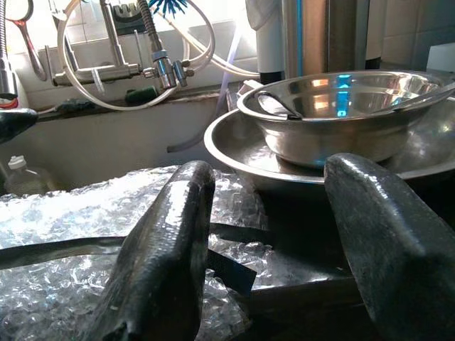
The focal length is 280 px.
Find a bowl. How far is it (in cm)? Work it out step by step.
Pixel: (301, 127)
Endpoints: (259, 126), (428, 110)
Size in pixels = sqrt((428 - 259)^2 + (126 - 110)^2) = 170 px
True size: about 10.2 cm
Depth = focal length * true size / size in pixels = 280 * 10.2 / 170 = 16.8 cm
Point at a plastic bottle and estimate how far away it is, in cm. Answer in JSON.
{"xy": [25, 180], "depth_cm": 54.8}
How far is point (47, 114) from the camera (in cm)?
55.9
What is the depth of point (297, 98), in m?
0.255
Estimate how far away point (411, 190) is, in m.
0.068
